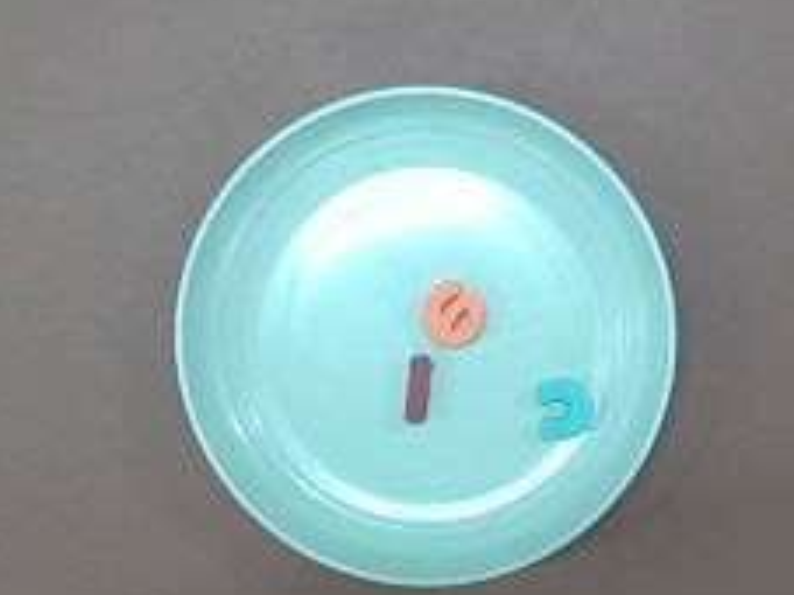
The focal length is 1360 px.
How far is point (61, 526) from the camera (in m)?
0.564
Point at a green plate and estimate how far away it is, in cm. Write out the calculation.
Position in the image: (327, 225)
Edges: (176, 337), (676, 337)
Apparent size = 676 - 176 = 500 px
Real size ≈ 19.7 cm
Depth = focal length × real size / apparent size = 1360 × 19.7 / 500 = 53.6 cm
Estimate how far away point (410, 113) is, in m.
0.534
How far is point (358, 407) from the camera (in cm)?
55.4
